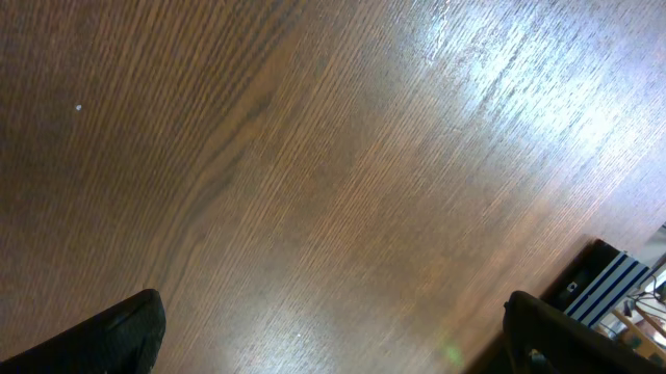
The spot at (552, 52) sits 217mm from the camera.
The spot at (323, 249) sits 241mm from the camera.
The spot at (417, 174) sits 232mm from the camera.
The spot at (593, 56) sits 225mm from the camera.
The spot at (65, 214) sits 189mm from the camera.
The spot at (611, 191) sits 285mm from the camera.
